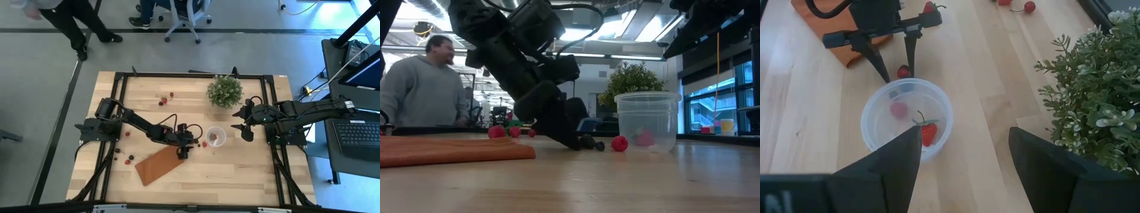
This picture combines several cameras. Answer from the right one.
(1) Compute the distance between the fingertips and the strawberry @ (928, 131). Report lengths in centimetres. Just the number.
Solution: 17.8
